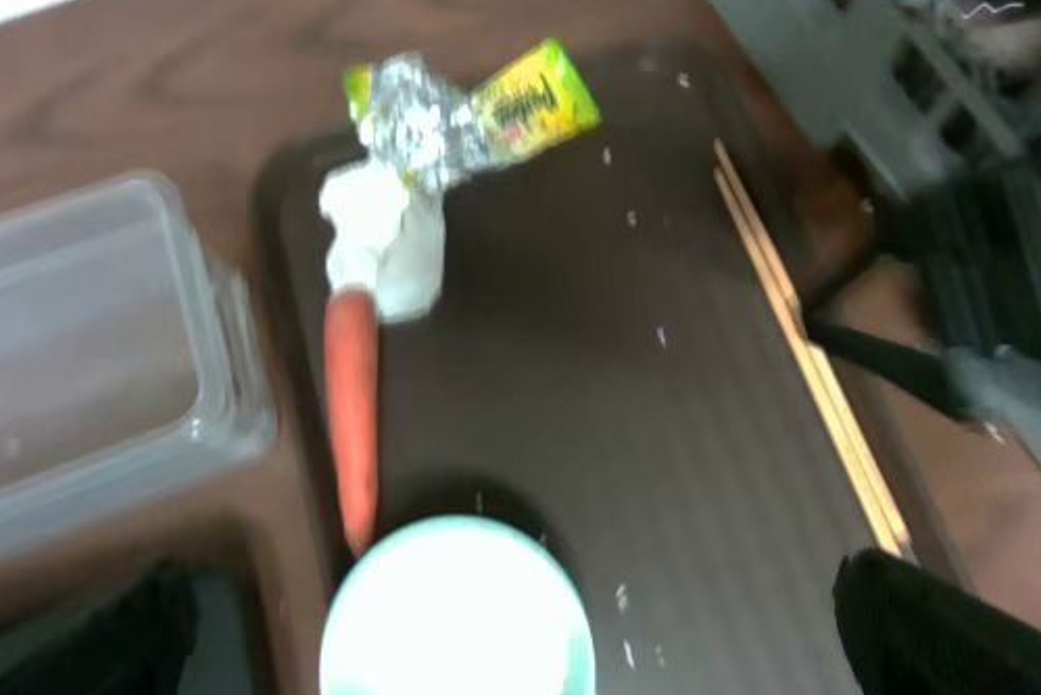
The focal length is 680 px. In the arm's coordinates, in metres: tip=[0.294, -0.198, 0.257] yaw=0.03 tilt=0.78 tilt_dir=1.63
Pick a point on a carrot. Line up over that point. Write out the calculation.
Carrot: pixel (349, 318)
Spot straight below the gripper: (529, 576)
Offset right in the picture ≈ -0.097 m
Offset up in the picture ≈ 0.131 m
Picture right, in the arm's axes = (cos(yaw), sin(yaw)) = (cos(0.03), sin(0.03)) = (1.000, 0.030)
Picture up, in the arm's axes = (-sin(yaw), cos(yaw)) = (-0.030, 1.000)
Move = offset right × picture right + offset up × picture up = -0.097 × (1.000, 0.030) + 0.131 × (-0.030, 1.000) = (-0.101, 0.128) m
Target = tip + move = (0.294, -0.198) + (-0.101, 0.128) = (0.193, -0.070) m
Length of the move = √((-0.101)² + 0.128²) = 0.163 m
Lined up before moving (within 0.02 m)? 0.163 ≥ 0.02, so no
